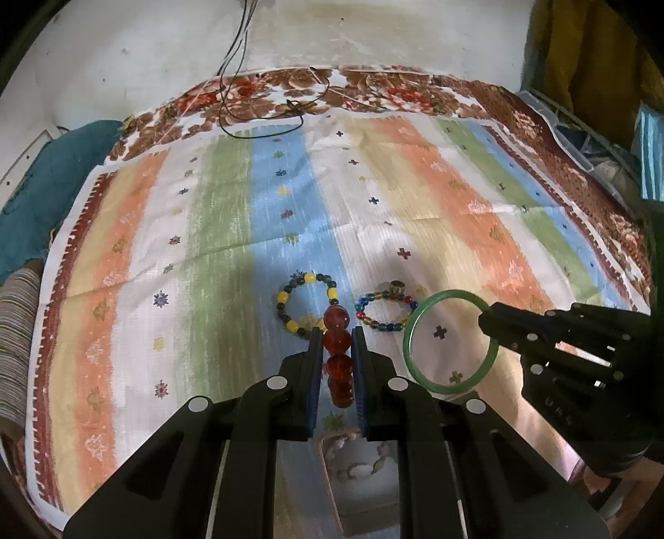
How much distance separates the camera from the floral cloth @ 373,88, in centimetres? approximately 64.2 centimetres
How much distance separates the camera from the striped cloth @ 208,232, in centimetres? approximately 34.5 centimetres
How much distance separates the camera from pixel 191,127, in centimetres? approximately 53.6 centimetres
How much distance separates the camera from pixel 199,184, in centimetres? approximately 40.6 centimetres
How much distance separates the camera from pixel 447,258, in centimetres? approximately 32.9 centimetres
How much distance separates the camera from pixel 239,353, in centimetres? approximately 25.2 centimetres
